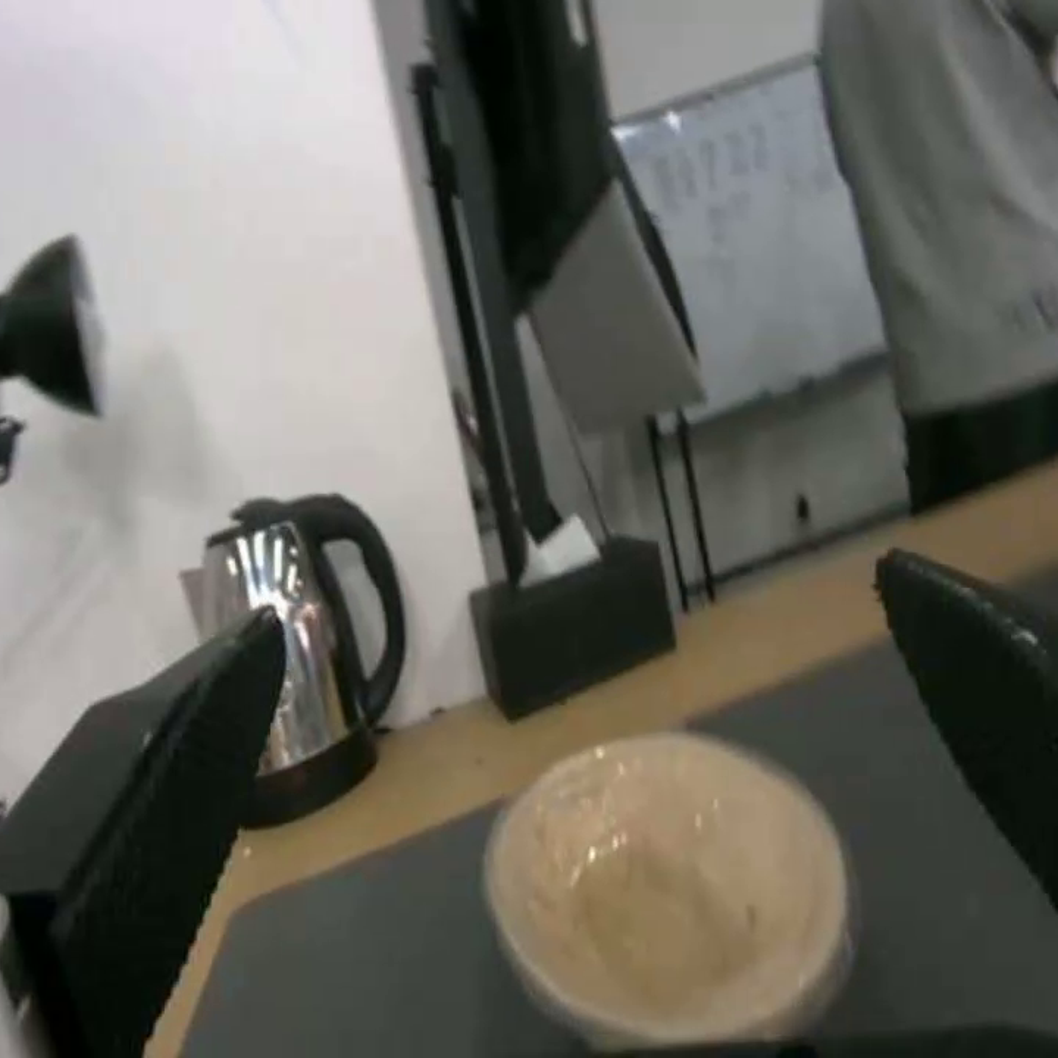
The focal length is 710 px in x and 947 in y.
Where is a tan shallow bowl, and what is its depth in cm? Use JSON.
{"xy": [666, 879], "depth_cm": 36.8}
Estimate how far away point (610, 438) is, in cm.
309.9
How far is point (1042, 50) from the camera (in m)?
1.090
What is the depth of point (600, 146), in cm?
77.3
